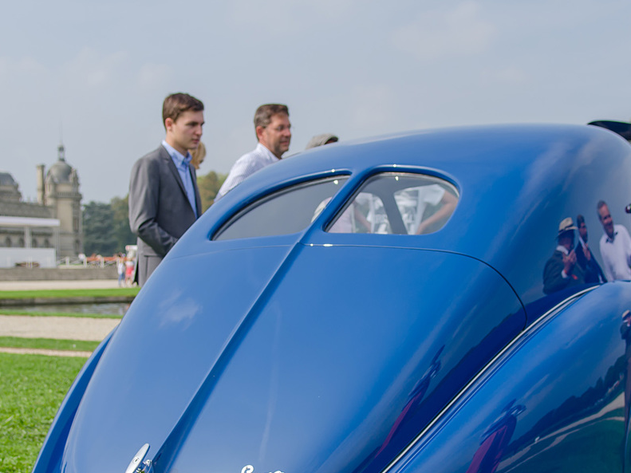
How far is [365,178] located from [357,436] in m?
1.12

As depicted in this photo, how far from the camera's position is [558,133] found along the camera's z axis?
10.2 feet

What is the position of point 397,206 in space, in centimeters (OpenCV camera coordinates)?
(30, -11, 303)

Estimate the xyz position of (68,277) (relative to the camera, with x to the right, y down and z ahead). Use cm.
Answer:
(-1619, 276, 5591)

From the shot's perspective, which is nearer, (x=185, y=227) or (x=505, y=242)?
(x=505, y=242)

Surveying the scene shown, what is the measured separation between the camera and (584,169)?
3.00m

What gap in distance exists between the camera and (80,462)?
95.8 inches

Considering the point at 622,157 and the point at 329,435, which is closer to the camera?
the point at 329,435

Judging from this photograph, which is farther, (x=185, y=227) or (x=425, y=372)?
(x=185, y=227)

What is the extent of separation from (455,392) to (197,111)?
10.7 feet

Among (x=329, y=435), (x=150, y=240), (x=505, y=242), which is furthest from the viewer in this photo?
(x=150, y=240)

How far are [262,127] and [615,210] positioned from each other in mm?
2824

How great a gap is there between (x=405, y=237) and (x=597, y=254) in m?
0.73

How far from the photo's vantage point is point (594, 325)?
2.51 m

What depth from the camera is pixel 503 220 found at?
2.67m

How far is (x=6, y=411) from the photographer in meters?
6.22

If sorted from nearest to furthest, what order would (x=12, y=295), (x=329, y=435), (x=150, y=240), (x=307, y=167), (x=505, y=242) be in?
(x=329, y=435) → (x=505, y=242) → (x=307, y=167) → (x=150, y=240) → (x=12, y=295)

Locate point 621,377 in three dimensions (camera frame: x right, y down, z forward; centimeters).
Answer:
(92, 43, 248)

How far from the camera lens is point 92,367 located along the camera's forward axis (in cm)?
302

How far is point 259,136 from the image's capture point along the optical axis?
548cm

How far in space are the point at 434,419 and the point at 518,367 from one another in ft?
0.96

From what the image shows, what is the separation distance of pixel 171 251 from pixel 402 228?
2.89ft

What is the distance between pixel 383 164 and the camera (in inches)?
120
